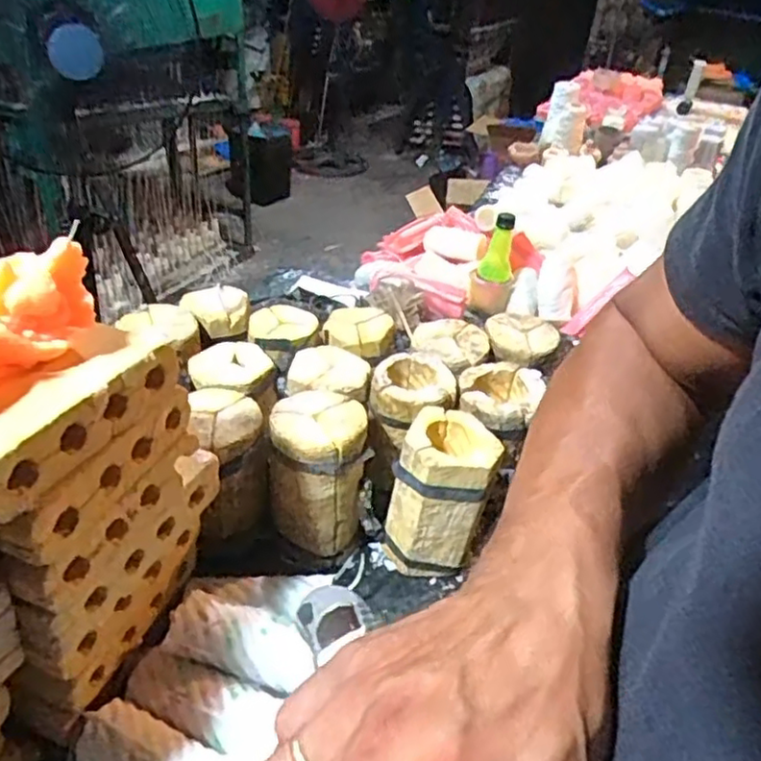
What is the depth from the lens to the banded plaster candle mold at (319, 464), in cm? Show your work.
Edge pixels: (318, 390), (321, 559)
Actual span across the line of sight ~ 16.8 cm
Span in the image = sqrt((321 - 318)**2 + (559 - 390)**2) = 169 px
Focal length ~ 660 px
Distance = focal length * actual span / span in the image = 660 * 16.8 / 169 = 65.6 cm
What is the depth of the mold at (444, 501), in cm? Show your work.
Edge pixels: (463, 410), (405, 575)
Actual span across the line of sight ~ 17.4 cm
Span in the image = sqrt((463 - 405)**2 + (575 - 410)**2) = 175 px
Distance = focal length * actual span / span in the image = 660 * 17.4 / 175 = 65.6 cm
